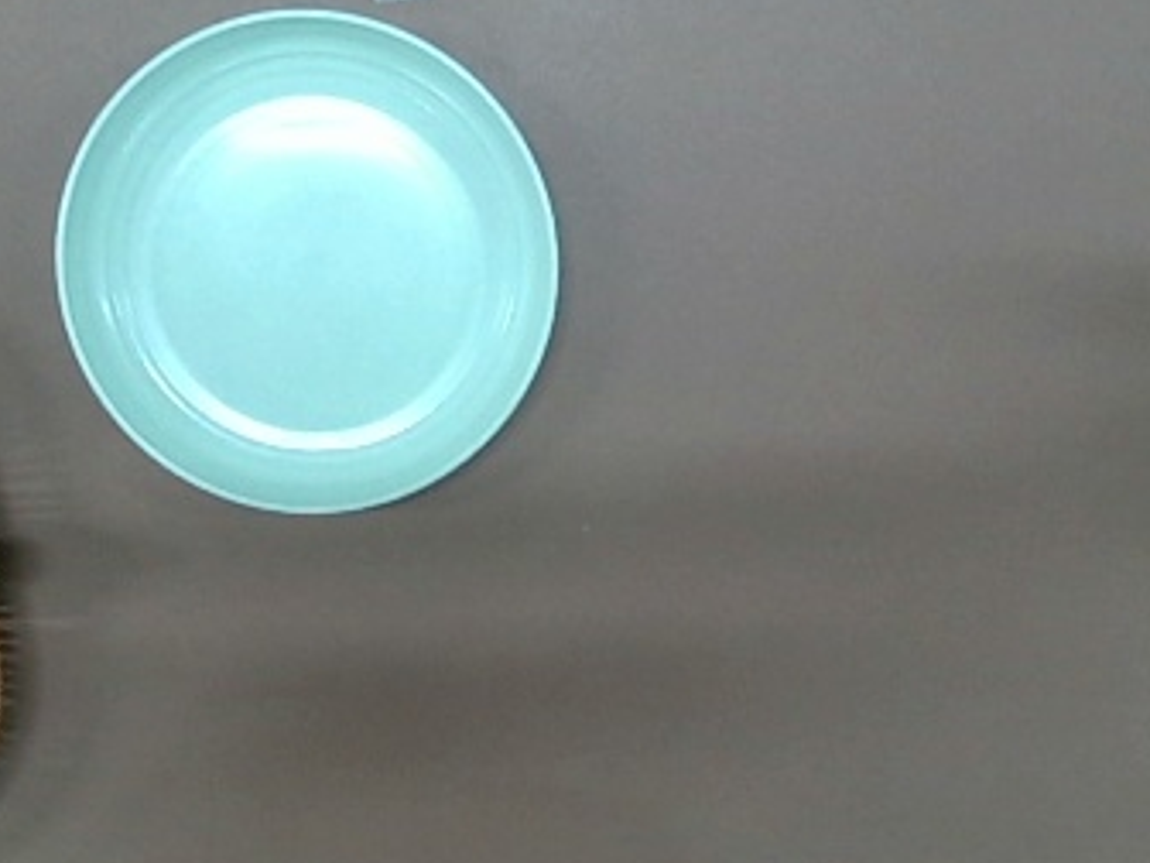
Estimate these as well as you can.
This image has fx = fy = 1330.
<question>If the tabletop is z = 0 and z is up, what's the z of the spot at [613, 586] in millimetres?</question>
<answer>Its height is 0 millimetres.</answer>
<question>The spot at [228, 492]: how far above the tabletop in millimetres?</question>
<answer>Its height is 21 millimetres.</answer>
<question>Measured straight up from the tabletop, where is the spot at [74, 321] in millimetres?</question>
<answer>Its height is 22 millimetres.</answer>
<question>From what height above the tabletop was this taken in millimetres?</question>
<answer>The camera is at 548 millimetres.</answer>
